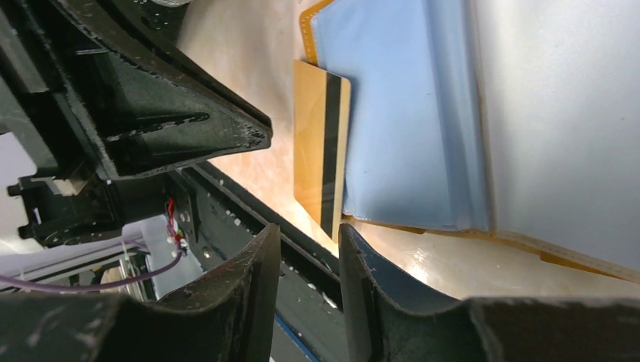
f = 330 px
What's the range from the camera to the surface at column 306, row 215, in centimetres? Use a full sentence.
Answer: Relative to the camera, the surface at column 306, row 215 sits at a depth of 21.0 centimetres.
Roughly how far is the surface at column 589, row 32 from the surface at column 306, row 215 in the actual scene, in centimetres? Use a full sentence.
Answer: The direct distance between the surface at column 589, row 32 and the surface at column 306, row 215 works out to 16.0 centimetres.
Give me the range from the camera to the surface at column 574, row 264. [centimetres] Use a full sentence.
Answer: The estimated depth of the surface at column 574, row 264 from the camera is 9.7 centimetres.
Which would the camera see as farther away: the surface at column 360, row 164 or the surface at column 530, row 183? Use a full sentence.
Answer: Measured from the camera, the farther of the surface at column 360, row 164 and the surface at column 530, row 183 is the surface at column 360, row 164.
Give me the depth of the surface at column 182, row 145. [centimetres] Use a full sentence.
Answer: The scene depth at the surface at column 182, row 145 is 17.5 centimetres.
